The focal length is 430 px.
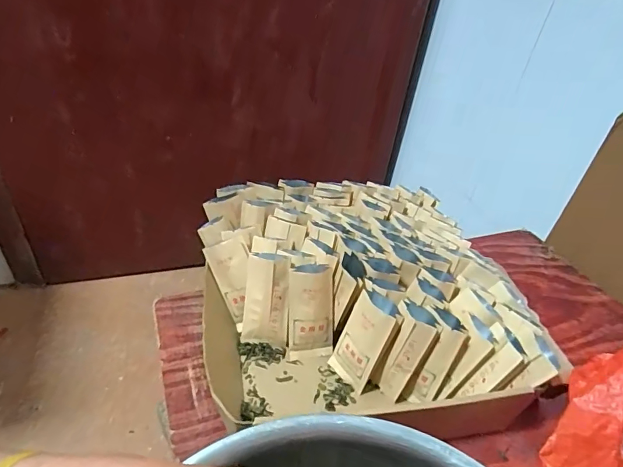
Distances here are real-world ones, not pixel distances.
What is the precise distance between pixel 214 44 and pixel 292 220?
579 mm

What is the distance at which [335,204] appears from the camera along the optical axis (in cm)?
57.0

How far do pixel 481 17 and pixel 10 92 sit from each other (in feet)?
3.230

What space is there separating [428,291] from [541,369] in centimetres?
12.7

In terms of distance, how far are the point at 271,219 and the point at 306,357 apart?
0.559 feet

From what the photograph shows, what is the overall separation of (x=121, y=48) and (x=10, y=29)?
0.191m

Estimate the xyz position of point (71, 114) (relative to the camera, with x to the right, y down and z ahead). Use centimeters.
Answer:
(-50.7, -25.2, 91.6)

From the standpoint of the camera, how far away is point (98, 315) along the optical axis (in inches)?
45.05

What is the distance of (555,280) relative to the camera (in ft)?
2.148

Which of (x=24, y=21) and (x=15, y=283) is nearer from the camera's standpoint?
(x=24, y=21)

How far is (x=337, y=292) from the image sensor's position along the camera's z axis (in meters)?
0.484

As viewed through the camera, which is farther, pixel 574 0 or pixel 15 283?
pixel 15 283

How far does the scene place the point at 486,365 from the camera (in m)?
0.430

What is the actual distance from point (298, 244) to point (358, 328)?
12.7 cm

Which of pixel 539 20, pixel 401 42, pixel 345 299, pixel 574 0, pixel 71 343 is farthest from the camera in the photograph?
pixel 71 343

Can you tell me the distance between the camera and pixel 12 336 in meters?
1.083

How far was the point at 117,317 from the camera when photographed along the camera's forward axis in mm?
1167

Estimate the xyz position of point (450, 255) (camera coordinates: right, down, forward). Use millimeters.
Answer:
(166, 26, 517)

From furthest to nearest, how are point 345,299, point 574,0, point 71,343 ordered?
1. point 71,343
2. point 574,0
3. point 345,299

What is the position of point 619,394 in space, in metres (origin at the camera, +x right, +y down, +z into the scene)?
(0.262, 0.137, 0.368)

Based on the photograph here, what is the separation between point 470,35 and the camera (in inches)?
38.95

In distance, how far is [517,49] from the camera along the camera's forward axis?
0.969 metres

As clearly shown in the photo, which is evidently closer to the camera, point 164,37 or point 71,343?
point 164,37
